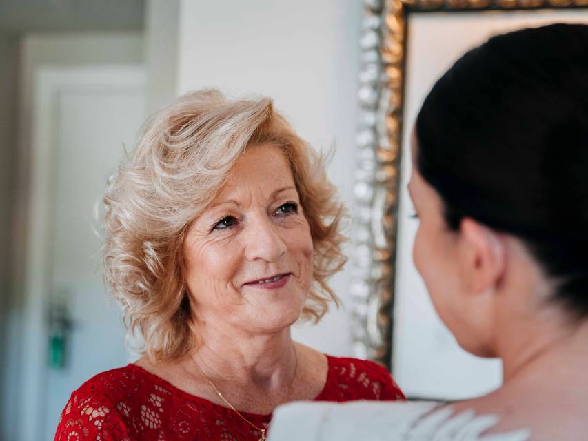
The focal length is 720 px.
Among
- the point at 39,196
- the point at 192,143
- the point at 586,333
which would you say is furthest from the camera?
the point at 39,196

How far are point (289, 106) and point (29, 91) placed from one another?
2577mm

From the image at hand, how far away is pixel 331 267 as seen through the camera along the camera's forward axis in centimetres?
194

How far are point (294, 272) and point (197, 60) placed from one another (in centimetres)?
106

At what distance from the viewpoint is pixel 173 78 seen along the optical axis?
283cm

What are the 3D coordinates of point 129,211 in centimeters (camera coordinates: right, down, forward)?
(-35, -2, 151)

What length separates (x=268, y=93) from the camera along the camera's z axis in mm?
2253

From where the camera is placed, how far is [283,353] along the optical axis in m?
1.59

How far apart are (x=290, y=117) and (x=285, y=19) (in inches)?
12.3

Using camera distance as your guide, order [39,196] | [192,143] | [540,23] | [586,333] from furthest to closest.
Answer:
1. [39,196]
2. [540,23]
3. [192,143]
4. [586,333]

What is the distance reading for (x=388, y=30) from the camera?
2.08 meters

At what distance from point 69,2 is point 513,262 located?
355 centimetres

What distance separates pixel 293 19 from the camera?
224cm

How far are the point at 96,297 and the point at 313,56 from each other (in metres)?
2.53

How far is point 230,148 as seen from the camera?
4.77ft

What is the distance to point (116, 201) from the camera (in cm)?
154

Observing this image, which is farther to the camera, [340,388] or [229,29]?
[229,29]

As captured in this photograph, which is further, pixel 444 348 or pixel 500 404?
pixel 444 348

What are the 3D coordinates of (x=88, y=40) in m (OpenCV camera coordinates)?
(-1.18, -1.04, 4.14)

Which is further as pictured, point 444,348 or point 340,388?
point 444,348

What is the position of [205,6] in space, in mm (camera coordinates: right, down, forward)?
(-284, -688, 2305)

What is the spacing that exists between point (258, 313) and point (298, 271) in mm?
133

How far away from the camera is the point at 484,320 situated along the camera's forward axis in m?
0.65
